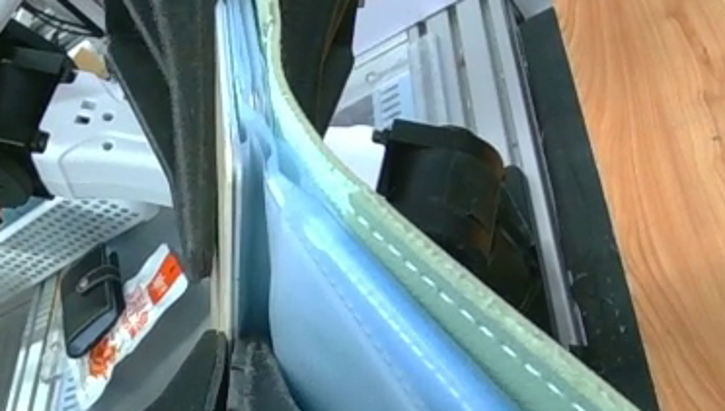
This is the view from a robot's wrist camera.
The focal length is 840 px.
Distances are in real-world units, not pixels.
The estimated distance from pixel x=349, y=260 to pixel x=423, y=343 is 1.5 centimetres.
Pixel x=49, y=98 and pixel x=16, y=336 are 228.0 centimetres apart.
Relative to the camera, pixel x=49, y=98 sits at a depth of 46.8 centimetres.
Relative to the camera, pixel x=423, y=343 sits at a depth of 9.4 centimetres.
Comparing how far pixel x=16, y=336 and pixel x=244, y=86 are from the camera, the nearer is pixel x=244, y=86.
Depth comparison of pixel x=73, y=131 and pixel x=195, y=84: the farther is pixel x=73, y=131.
